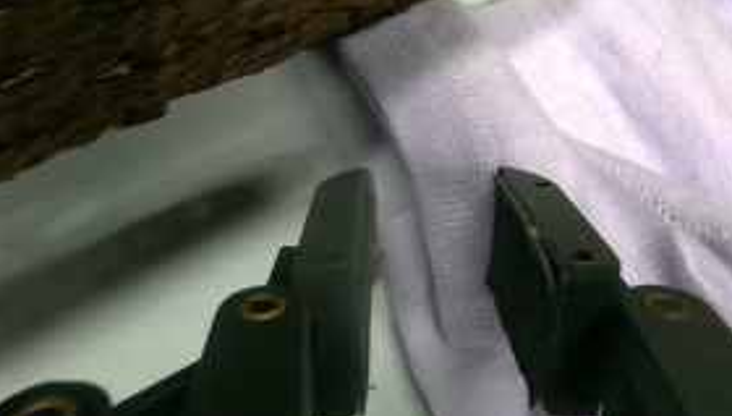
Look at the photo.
Prompt: Quick one: depth of the cuff near (440,129) in inches?
Response: 4.1

Prompt: Quick one: depth of point (121,354) in inches?
Response: 4.0

Prompt: Quick one: depth of point (584,11) in inches?
Response: 5.4

Prompt: Quick one: depth of point (53,226) in inches?
Response: 4.1

Prompt: Quick one: depth of point (586,22) in inches?
Response: 5.4

